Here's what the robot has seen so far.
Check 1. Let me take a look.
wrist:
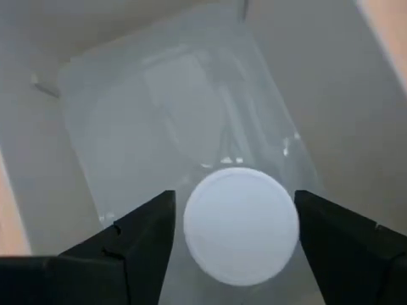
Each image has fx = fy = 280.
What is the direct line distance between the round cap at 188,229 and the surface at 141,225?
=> 1.7 centimetres
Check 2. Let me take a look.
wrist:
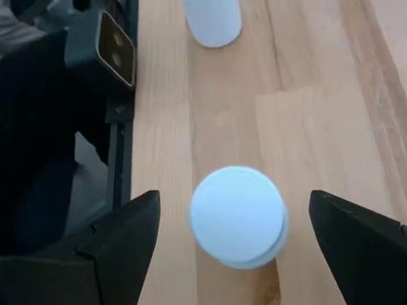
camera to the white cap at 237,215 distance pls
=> 9.6 centimetres
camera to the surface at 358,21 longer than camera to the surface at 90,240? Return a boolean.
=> true
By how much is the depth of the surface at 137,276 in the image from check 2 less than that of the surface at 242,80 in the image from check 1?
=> 7.8 centimetres
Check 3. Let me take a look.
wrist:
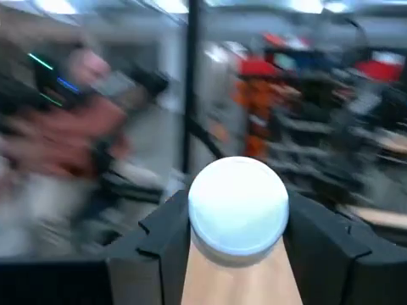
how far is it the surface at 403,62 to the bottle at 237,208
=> 490.1 centimetres
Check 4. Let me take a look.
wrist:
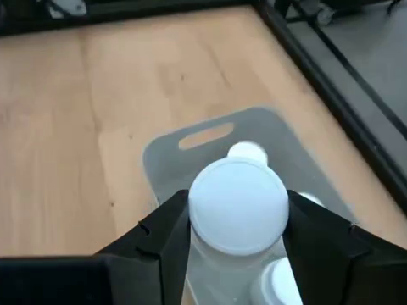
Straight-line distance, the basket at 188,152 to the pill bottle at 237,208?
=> 17.5 centimetres
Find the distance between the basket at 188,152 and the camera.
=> 26.3 centimetres
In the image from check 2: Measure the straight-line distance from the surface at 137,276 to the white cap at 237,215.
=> 3.8 centimetres
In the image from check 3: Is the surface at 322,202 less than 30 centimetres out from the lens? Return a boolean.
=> false
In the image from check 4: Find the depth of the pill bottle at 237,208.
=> 9.2 centimetres
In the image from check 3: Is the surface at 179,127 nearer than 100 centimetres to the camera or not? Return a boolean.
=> true
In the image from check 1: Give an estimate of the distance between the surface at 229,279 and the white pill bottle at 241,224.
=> 1.6 centimetres
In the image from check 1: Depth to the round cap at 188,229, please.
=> 8.4 centimetres
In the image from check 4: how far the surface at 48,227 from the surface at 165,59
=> 26.9 centimetres
